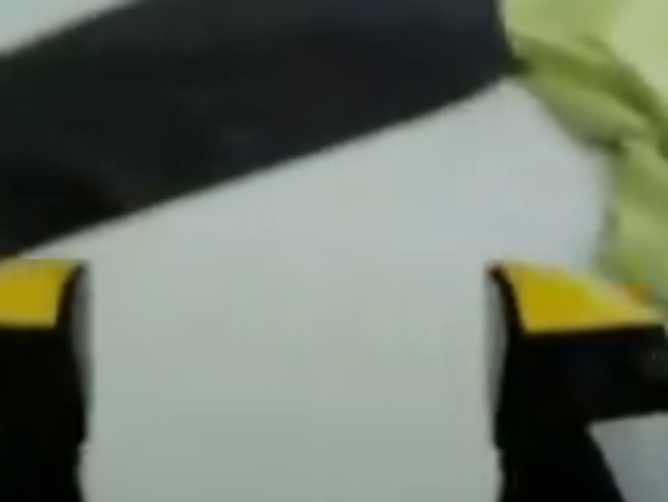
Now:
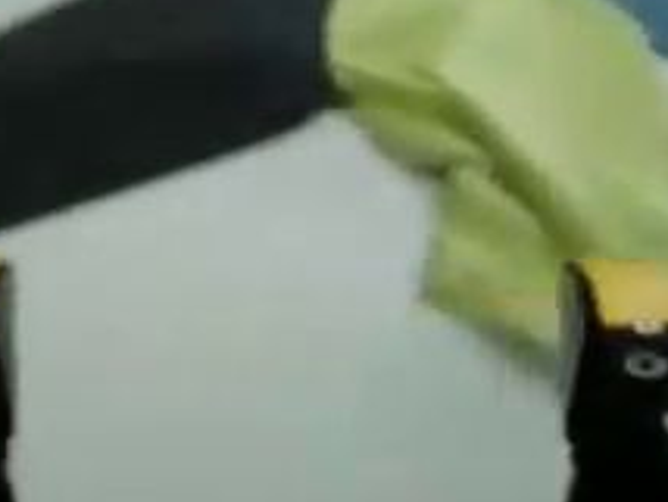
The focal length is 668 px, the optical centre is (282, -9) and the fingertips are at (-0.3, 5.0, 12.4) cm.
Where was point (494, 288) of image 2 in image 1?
[666, 263]
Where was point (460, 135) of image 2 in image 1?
[629, 108]
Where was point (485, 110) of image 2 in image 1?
[651, 84]
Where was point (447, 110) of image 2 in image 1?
[616, 82]
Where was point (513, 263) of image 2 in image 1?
out of view
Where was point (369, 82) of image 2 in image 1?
[543, 51]
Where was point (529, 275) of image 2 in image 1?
out of view
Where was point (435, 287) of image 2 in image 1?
[610, 261]
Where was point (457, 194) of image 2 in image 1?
[629, 168]
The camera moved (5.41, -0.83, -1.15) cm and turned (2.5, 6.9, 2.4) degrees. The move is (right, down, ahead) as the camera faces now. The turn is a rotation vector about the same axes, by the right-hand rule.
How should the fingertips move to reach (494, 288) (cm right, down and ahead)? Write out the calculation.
In image 1: (666, 263)
Lens distortion: too large to triangulate
Estimated depth ≈ 29.5 cm
Right of the camera ≈ 10.5 cm
Down from the camera ≈ 14.7 cm
Offset = (right, down, depth) − fingertips = (10.5, 14.7, 29.5) − (-0.3, 5.0, 12.4) = (10.8, 9.7, 17.1) cm
Between the fingers? no
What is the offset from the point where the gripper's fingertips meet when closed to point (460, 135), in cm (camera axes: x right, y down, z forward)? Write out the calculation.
In image 1: (629, 108)
Lens distortion: too large to triangulate
Estimated depth ≈ 35.8 cm
Right of the camera ≈ 10.0 cm
Down from the camera ≈ 8.0 cm
Offset = (right, down, depth) − fingertips = (10.0, 8.0, 35.8) − (-0.3, 5.0, 12.4) = (10.3, 3.0, 23.4) cm
Between the fingers? no
